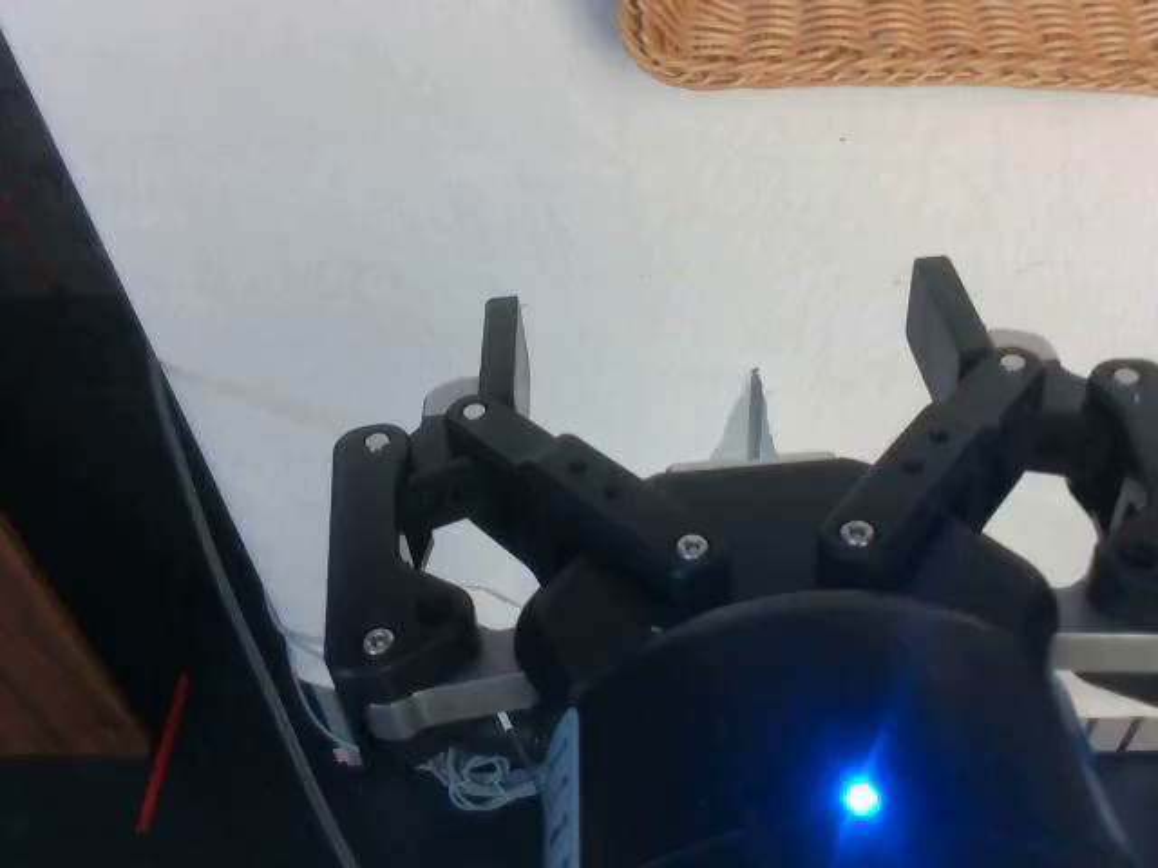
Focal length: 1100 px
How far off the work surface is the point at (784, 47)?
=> 1.9 inches
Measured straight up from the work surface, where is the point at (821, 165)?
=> 0.0 inches
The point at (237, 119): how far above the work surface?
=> 0.0 inches
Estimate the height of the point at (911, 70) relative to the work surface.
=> 2.3 inches
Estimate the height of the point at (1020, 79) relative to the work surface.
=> 2.2 inches
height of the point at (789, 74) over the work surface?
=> 2.4 inches
